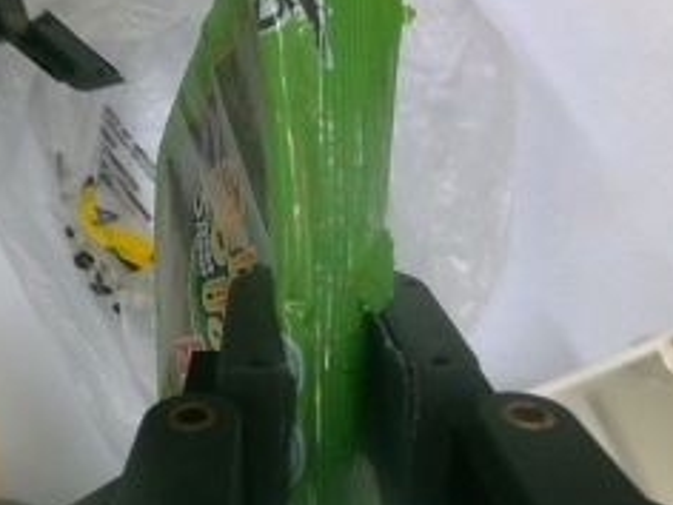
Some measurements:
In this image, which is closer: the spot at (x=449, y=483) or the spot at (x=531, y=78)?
the spot at (x=449, y=483)
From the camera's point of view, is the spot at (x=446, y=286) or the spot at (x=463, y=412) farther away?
the spot at (x=446, y=286)
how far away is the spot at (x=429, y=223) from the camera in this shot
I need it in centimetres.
approx. 35.4 cm
